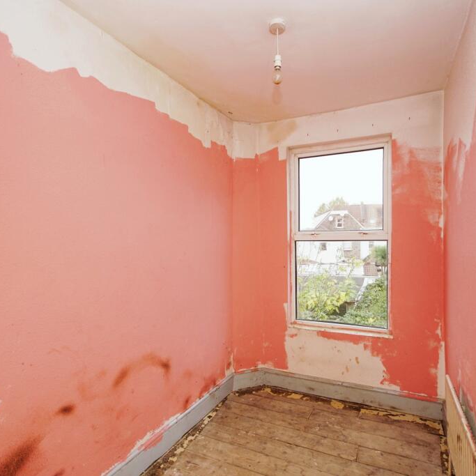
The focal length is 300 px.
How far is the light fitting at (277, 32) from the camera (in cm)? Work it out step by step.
Endpoints: (277, 18), (277, 84)
Physical size ~ 33.8 cm
Apparent size = 84 - 18 = 66 px
Depth = focal length * physical size / apparent size = 300 * 33.8 / 66 = 153.6 cm
